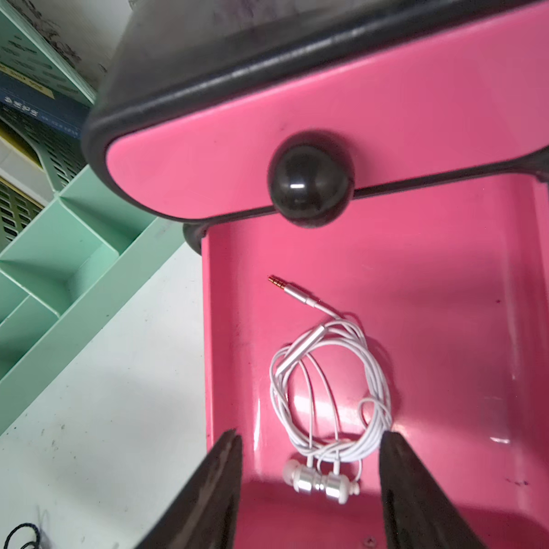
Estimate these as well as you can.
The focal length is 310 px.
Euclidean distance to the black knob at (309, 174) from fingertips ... 3.2 in
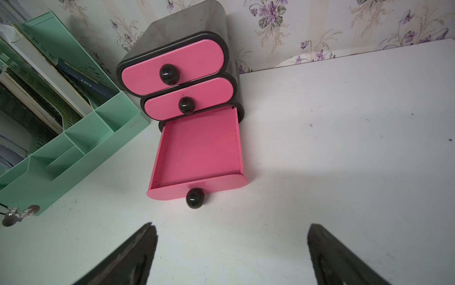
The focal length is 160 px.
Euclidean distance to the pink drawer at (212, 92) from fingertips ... 9.7 in
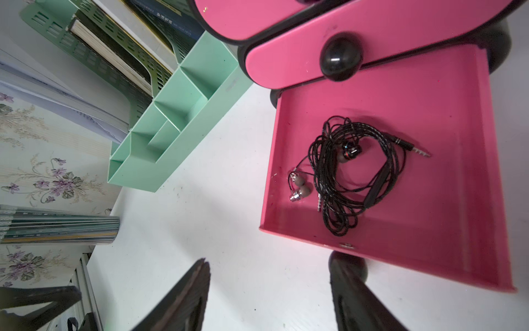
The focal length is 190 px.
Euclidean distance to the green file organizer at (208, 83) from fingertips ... 13.6 in
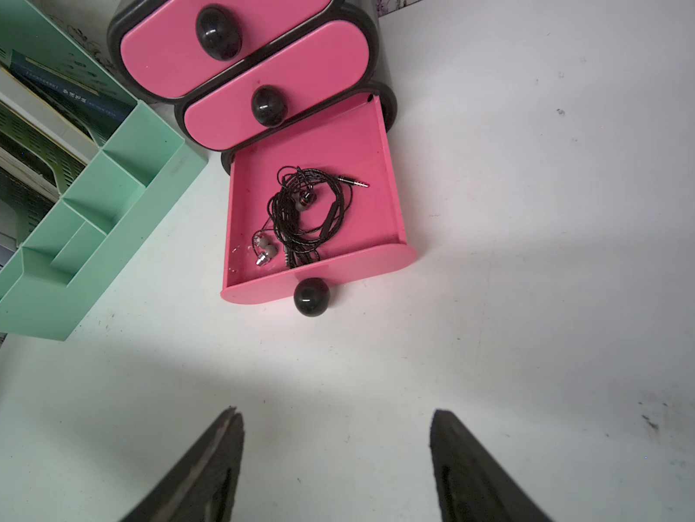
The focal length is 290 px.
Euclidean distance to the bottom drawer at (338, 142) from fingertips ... 10.9 in
